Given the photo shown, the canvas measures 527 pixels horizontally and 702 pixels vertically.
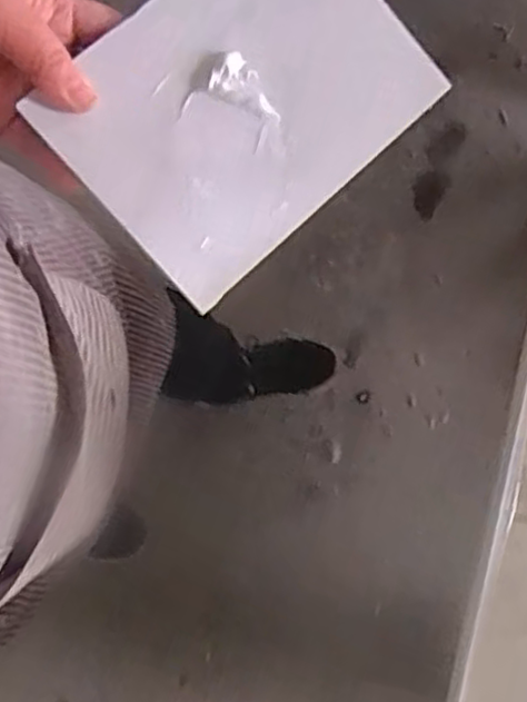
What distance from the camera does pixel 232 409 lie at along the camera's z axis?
1.325 metres

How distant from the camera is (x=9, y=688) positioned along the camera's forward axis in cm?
119.8

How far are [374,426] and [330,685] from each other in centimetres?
41.0

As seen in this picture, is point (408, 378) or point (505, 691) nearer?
point (505, 691)

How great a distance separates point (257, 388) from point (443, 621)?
18.01 inches

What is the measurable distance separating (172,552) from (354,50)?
1008mm

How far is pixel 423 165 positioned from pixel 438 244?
15.0 cm

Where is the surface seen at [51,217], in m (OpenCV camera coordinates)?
(-0.157, -0.099, 0.570)

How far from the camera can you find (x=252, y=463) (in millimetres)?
1316

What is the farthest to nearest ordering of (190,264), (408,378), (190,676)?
1. (408,378)
2. (190,676)
3. (190,264)

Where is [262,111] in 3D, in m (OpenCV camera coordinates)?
(0.000, -0.124, 0.394)

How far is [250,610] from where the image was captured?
48.81 inches

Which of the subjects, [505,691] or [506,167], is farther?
[506,167]

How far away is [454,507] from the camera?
4.176ft

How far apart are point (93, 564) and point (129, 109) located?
99.9 centimetres

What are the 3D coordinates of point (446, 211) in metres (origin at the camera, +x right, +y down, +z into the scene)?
(0.339, -0.258, 1.407)

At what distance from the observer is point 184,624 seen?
4.055 ft

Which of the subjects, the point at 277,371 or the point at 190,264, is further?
the point at 277,371

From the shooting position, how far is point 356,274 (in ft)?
4.524

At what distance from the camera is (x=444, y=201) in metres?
1.403

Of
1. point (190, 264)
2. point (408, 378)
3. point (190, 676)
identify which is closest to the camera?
point (190, 264)

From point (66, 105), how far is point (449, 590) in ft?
3.478

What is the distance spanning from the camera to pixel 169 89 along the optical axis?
38.6cm
